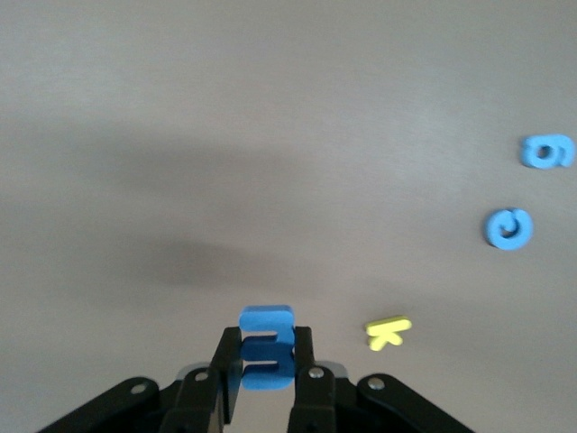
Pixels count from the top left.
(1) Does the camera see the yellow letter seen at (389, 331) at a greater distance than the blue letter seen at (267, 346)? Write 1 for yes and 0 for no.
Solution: 1
